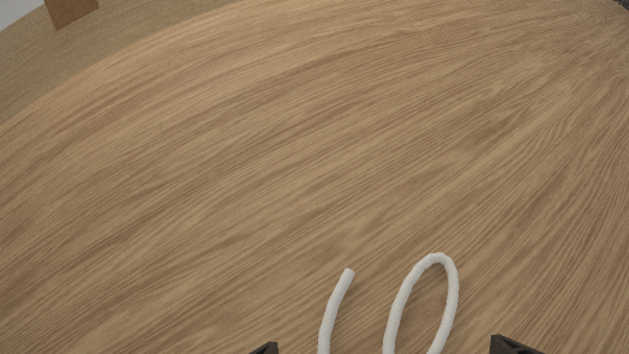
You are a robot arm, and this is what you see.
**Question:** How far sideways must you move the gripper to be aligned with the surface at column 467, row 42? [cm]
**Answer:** Right 10.5 cm.

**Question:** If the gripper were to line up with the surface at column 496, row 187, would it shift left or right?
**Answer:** Right.

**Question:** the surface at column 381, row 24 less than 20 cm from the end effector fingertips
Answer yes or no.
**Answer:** No.

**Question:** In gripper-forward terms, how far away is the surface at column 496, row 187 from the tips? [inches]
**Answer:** 3.4 in.

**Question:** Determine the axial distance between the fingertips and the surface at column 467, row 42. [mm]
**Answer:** 202 mm.

